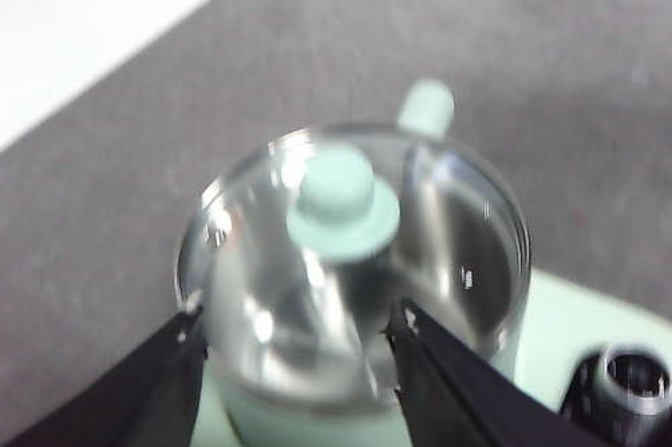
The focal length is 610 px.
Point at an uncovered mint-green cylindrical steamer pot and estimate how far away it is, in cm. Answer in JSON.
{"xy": [340, 220], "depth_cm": 24.9}
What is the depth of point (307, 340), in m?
0.29
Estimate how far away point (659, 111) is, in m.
0.51
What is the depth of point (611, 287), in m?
0.40
